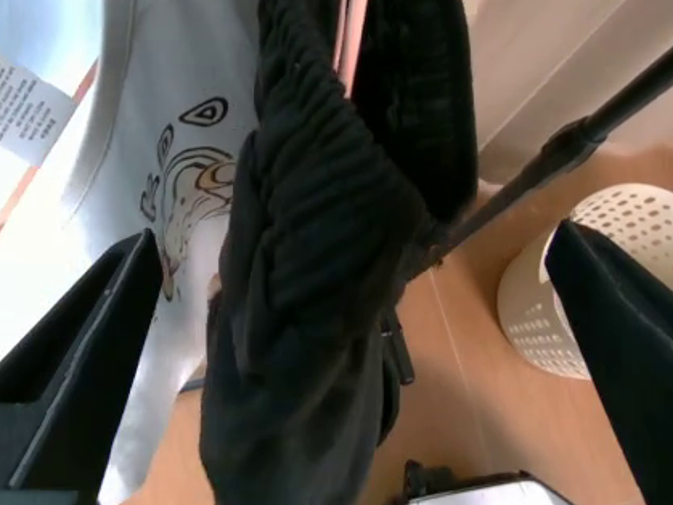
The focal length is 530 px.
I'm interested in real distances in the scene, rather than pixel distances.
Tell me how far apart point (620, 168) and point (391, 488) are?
3.444 ft

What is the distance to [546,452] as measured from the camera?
1.207m

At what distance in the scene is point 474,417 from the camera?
121.1cm

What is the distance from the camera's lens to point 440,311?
1.279m

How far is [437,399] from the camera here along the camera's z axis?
1.214 metres

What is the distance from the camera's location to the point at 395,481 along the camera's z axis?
3.733 ft

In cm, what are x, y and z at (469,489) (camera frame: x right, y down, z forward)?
(23.9, 42.3, 93.1)

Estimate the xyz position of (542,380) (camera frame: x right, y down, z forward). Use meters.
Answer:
(0.491, 0.304, 1.255)

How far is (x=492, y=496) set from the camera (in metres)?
0.928

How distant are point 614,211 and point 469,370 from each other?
0.483m

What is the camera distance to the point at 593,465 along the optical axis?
1212 millimetres

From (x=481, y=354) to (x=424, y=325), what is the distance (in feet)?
0.491

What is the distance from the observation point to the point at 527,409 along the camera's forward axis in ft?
4.038

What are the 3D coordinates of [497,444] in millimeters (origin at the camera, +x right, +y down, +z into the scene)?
(368, 439, 1199)

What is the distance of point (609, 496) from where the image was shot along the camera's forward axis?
1.197m

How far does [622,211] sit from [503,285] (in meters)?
0.303
